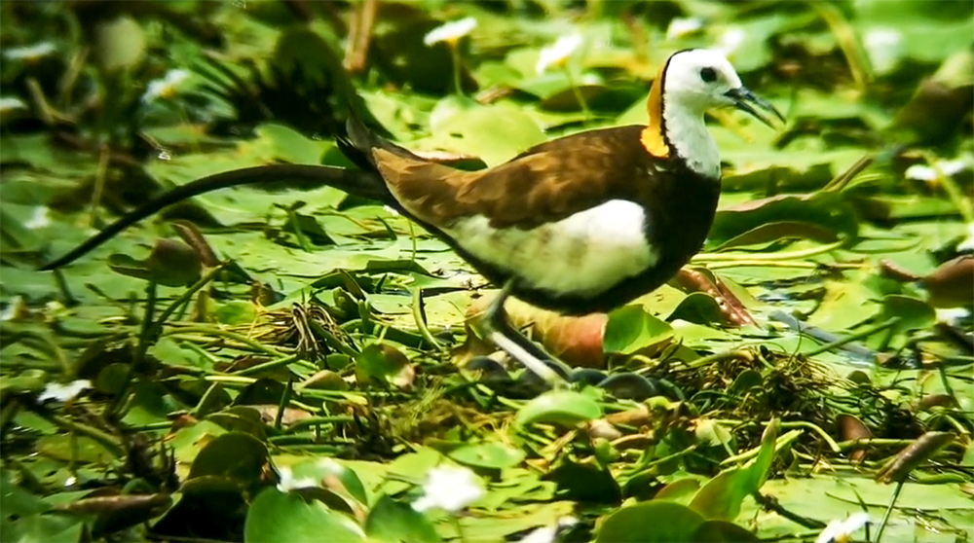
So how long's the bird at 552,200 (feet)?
1.6 ft
